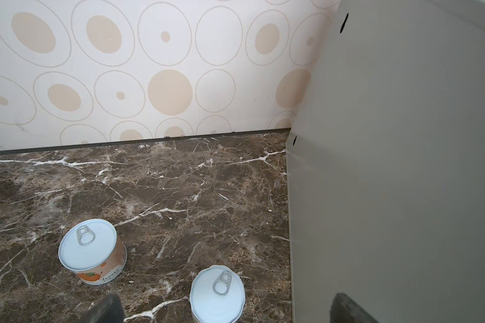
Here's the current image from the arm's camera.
Question: Width of the can at [91, 252] please. (Unit: cm) Answer in JSON.
Answer: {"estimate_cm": 9.4}

